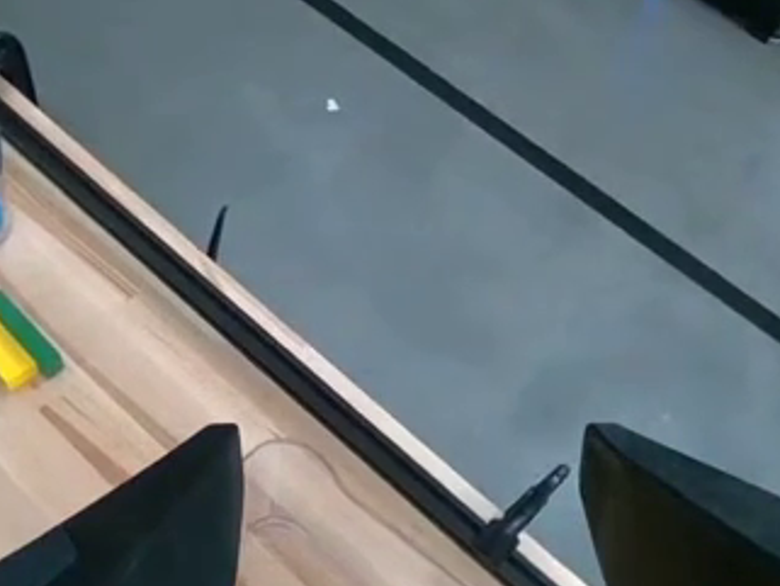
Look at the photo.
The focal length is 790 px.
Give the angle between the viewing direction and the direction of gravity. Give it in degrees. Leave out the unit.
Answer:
36
